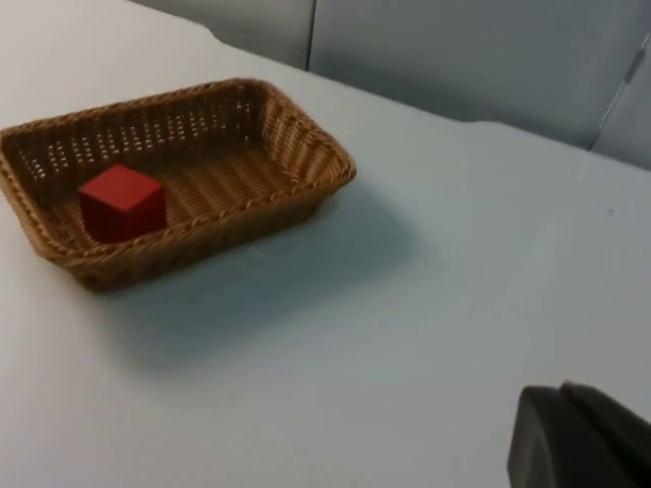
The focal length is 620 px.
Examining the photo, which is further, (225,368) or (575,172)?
(575,172)

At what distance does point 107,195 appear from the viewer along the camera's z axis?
0.503 metres

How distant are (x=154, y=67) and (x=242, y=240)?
32.7 cm

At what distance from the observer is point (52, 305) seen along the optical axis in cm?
49.3

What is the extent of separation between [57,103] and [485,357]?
0.521m

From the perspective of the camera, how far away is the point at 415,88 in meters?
0.851

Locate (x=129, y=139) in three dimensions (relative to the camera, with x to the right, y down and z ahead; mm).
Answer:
(-189, -119, 607)

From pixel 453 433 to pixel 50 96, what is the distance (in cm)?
55.3

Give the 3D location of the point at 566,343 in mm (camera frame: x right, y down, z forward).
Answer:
(210, 71, 543)

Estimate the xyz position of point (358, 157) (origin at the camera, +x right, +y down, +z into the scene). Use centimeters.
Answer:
(3.9, -12.0, 70.6)

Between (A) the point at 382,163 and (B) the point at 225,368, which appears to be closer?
(B) the point at 225,368

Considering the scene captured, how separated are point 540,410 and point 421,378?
394 millimetres

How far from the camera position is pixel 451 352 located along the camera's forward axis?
517mm

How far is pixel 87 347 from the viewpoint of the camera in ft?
1.542

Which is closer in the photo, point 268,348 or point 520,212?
point 268,348

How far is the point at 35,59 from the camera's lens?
735 millimetres

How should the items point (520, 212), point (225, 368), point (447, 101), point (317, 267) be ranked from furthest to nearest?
point (447, 101) > point (520, 212) > point (317, 267) > point (225, 368)

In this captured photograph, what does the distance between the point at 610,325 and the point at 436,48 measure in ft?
1.393

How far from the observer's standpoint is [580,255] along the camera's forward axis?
63.6 centimetres

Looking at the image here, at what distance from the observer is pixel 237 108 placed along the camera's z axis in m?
0.664

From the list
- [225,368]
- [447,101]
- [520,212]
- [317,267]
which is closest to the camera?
[225,368]

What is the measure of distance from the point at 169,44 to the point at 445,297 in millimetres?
509

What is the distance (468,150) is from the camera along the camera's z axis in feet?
2.458
